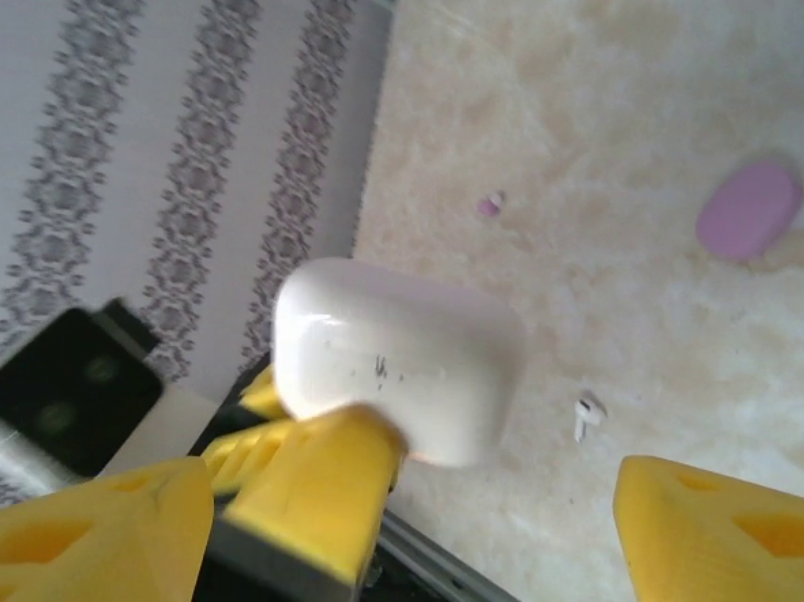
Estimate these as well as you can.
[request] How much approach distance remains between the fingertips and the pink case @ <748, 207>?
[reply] ~0.227 m
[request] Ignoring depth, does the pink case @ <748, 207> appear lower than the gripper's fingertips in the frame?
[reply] no
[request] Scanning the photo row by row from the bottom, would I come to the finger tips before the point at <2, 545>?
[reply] no
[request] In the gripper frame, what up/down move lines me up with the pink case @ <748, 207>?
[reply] down 0.024 m
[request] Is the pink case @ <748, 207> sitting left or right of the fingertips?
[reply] right
